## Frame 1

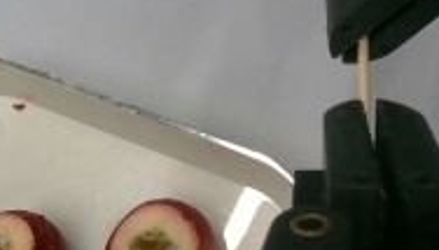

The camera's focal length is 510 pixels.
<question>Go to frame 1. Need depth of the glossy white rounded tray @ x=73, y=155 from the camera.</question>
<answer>18.5 cm.</answer>
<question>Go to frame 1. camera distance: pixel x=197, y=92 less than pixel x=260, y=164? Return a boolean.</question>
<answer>False</answer>
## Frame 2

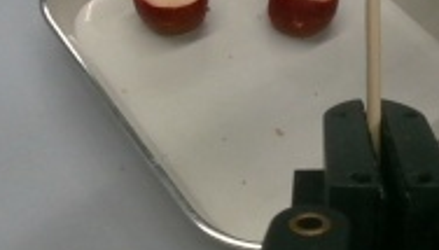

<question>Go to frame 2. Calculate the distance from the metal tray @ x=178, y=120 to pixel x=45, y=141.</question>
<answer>4.5 cm.</answer>
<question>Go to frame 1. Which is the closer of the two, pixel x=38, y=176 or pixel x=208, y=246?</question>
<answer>Pixel x=208, y=246.</answer>
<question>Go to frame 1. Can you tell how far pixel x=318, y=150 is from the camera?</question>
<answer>17.0 cm.</answer>
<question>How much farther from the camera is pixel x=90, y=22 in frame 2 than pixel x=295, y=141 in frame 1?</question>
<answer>4.7 cm.</answer>
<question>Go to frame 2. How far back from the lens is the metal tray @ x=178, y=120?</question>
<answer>19.3 cm.</answer>
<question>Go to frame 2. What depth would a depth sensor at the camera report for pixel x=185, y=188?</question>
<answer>17.4 cm.</answer>
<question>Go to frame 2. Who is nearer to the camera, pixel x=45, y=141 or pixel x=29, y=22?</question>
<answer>Pixel x=45, y=141.</answer>
